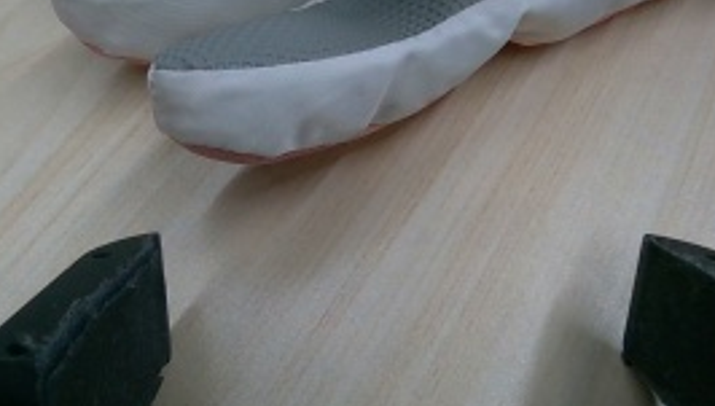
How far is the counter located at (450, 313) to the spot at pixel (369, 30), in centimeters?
~5.3 cm

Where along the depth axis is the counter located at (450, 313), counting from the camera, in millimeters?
I'd say 107 mm.

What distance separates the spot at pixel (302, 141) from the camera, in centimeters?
Approximately 9.9 cm.

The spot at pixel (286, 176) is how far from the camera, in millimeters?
Maybe 121 mm.

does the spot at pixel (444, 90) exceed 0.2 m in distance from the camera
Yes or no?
No

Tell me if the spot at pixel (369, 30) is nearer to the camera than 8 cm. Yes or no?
No

